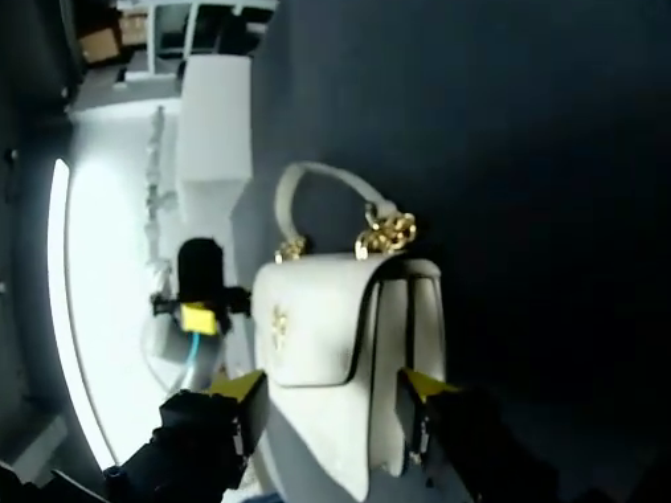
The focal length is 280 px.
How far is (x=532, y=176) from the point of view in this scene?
9.0 cm

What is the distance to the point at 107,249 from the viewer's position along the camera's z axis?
2.156 metres

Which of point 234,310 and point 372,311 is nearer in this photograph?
point 372,311

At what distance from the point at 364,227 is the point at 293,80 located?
0.234 m

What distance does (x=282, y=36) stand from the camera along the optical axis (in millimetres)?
337

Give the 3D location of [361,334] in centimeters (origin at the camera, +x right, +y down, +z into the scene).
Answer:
(1.1, 3.5, 11.5)

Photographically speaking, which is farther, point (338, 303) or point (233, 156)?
point (233, 156)

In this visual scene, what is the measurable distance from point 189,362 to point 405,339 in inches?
19.57

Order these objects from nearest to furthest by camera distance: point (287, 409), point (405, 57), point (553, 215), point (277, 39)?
point (553, 215) < point (405, 57) < point (287, 409) < point (277, 39)

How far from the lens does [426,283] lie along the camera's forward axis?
13.1cm

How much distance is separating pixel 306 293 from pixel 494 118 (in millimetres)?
134

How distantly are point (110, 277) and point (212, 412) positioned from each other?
3021mm

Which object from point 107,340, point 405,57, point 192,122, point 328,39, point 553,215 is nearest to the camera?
point 553,215

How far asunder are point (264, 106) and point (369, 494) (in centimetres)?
55.4

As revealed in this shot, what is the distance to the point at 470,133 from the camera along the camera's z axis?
0.115 m

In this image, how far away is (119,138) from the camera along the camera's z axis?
2287 millimetres

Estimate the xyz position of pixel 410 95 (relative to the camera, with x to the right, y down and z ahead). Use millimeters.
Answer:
(45, -93, 145)

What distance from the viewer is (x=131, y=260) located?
7.444 ft

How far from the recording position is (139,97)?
7.824ft

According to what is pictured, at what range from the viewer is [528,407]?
0.291 feet

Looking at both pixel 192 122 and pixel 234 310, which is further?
pixel 192 122

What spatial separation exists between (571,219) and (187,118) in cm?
57.4

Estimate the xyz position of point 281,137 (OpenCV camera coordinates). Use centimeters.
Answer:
(-7.0, -15.0, 34.2)
